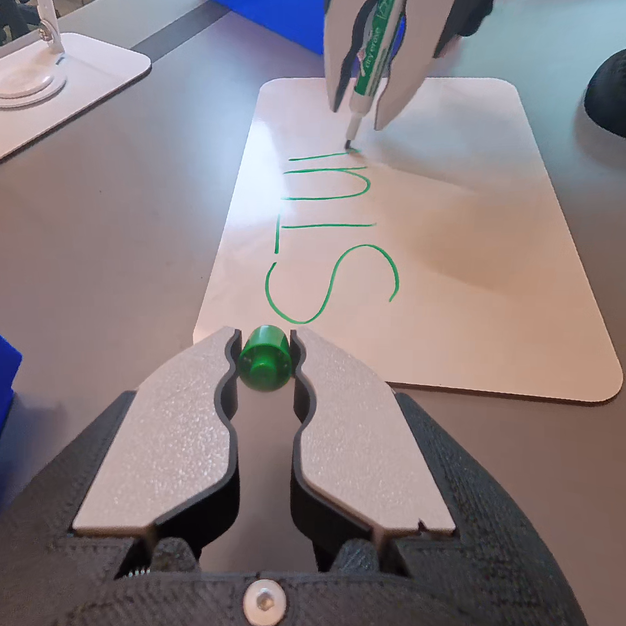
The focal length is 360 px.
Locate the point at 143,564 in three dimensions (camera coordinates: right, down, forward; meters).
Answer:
(-0.030, 0.045, 0.055)

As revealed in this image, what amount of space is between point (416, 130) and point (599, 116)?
0.476 ft

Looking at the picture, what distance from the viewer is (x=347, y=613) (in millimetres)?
45

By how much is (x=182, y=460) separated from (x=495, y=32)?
54.5 cm

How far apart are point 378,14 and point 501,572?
30.2 cm

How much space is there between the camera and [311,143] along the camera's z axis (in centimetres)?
32.5

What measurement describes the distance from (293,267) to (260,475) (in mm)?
133

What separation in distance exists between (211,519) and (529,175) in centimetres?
33.0

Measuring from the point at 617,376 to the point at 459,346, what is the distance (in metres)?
0.078

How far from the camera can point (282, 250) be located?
251 millimetres

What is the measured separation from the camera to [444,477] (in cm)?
7.3

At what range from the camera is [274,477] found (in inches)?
6.46

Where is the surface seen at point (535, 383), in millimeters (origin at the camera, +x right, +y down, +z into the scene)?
(113, 39, 203)

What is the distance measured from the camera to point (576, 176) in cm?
30.9

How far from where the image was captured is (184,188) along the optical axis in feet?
0.940

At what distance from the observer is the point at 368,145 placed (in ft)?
1.067

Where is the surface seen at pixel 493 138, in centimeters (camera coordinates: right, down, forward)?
(14.0, -13.7, 33.6)

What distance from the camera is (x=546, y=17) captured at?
18.70 inches
